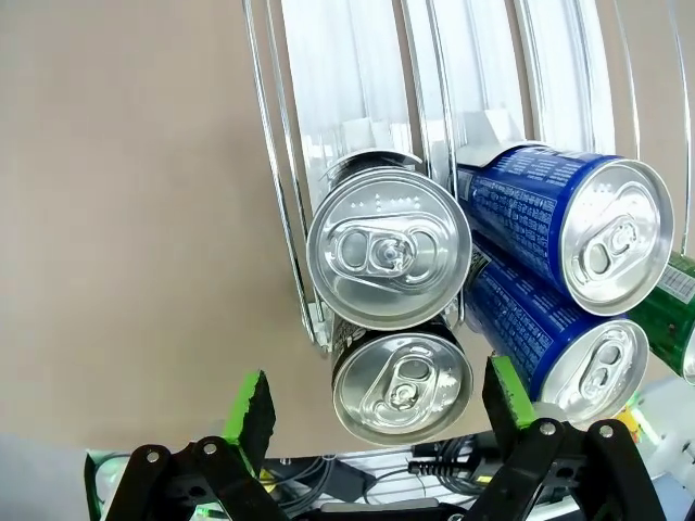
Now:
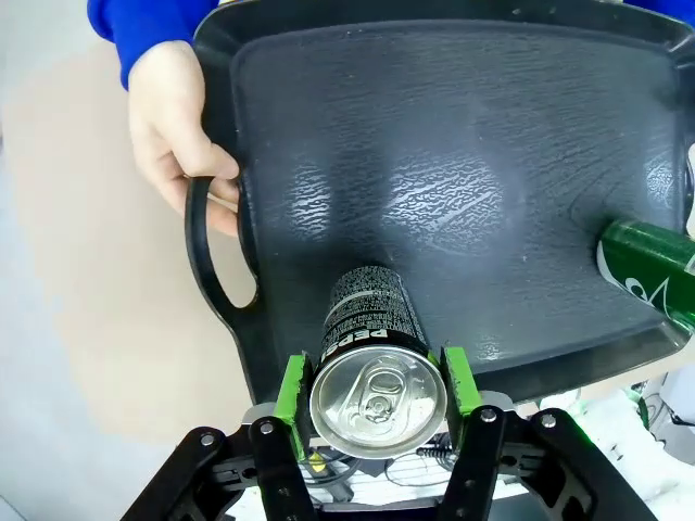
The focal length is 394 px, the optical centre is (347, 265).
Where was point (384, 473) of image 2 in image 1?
[363, 497]
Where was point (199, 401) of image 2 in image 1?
[54, 371]
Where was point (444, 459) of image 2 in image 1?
[450, 478]
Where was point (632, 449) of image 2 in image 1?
out of view
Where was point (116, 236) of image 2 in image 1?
out of view
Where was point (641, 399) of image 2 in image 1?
out of view
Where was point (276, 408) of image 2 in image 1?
on the gripper
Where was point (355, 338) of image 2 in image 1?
moved
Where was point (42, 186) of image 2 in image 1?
out of view
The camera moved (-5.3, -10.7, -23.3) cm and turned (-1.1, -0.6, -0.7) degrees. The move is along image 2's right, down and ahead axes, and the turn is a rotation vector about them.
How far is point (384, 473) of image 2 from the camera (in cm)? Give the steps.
Match in image 1: (363, 497)
Lens distortion: too large to triangulate
Depth ≈ 76.0 cm
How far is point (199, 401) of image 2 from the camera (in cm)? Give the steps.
Match in image 1: (54, 371)
Lens distortion: too large to triangulate
Depth ≈ 51.9 cm
